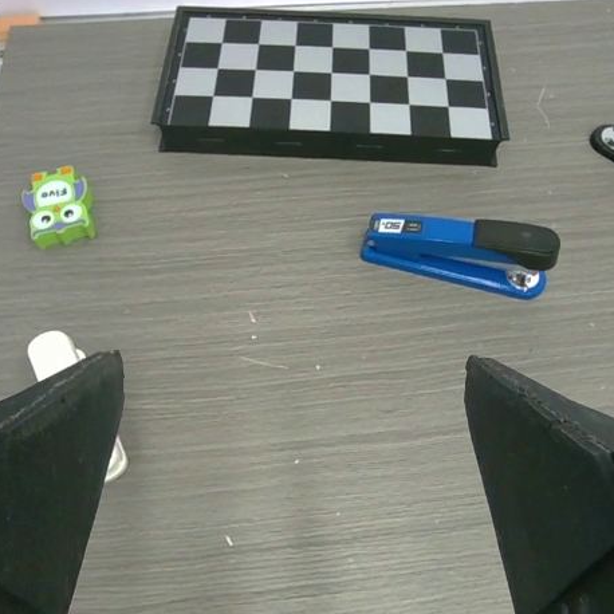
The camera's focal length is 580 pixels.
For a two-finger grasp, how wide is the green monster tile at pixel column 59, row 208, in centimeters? 5.3 cm
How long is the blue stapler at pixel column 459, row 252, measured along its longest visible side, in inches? 5.6 in
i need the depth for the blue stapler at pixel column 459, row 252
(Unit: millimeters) 449 mm
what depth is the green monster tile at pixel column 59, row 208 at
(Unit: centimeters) 48.7 cm
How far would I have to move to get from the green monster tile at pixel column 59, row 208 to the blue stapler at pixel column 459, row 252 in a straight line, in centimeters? 33.1 cm
